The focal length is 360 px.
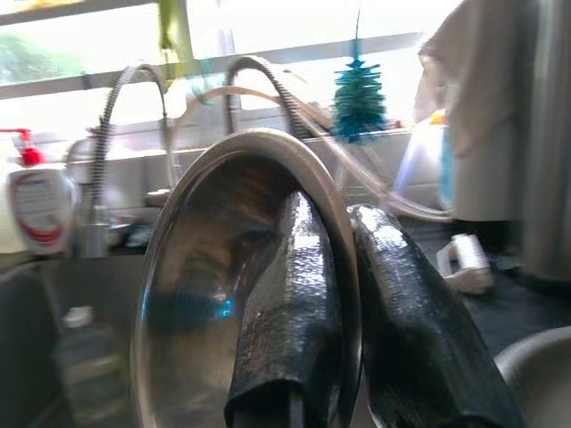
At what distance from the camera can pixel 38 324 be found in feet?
1.762

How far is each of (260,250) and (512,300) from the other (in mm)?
239

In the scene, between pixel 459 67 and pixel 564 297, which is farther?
pixel 459 67

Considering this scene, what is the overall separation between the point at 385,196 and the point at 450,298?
39.1 cm

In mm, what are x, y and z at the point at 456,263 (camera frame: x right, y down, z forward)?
(162, 52, 342)

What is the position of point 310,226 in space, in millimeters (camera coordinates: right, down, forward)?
(5, 4, 74)

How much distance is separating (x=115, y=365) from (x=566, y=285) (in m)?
0.565

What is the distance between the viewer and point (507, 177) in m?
0.371

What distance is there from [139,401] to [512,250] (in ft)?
1.117

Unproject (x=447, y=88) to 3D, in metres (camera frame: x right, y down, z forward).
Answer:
(0.188, -0.143, 0.418)

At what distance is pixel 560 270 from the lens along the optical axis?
0.290 m

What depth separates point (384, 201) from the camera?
1.472 ft

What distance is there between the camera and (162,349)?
0.519 ft

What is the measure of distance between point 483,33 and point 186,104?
1.181 ft

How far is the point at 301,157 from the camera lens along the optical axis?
0.098 m

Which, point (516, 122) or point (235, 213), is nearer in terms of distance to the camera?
point (235, 213)

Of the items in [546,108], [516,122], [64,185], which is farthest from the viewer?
[64,185]

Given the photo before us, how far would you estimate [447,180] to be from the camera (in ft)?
1.419

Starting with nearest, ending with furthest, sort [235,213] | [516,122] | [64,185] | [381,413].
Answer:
[381,413] → [235,213] → [516,122] → [64,185]

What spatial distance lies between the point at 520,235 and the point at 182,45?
489 millimetres

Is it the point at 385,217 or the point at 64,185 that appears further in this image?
the point at 64,185

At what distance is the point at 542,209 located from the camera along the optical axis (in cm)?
29.5

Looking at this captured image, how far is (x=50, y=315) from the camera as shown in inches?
22.04
